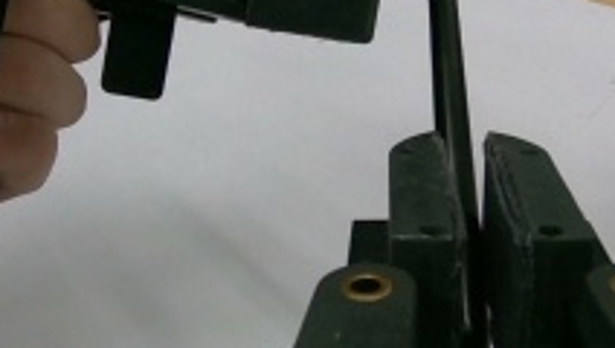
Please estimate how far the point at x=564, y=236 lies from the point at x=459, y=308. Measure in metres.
0.016 metres
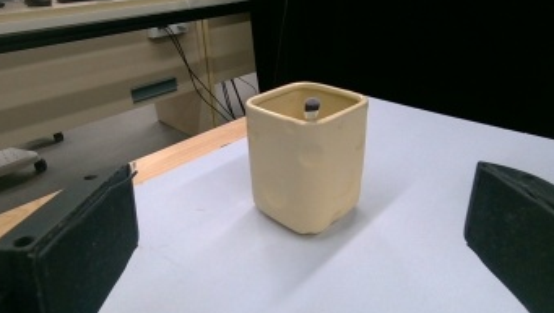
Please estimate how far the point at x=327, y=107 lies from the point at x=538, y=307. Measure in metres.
0.260 metres
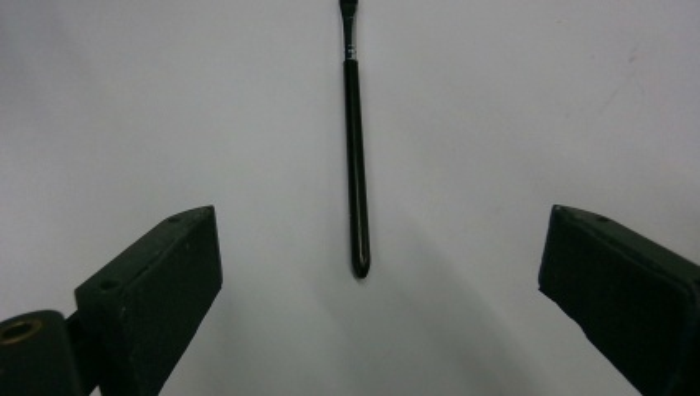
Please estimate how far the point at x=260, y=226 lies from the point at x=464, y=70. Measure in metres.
0.127 metres
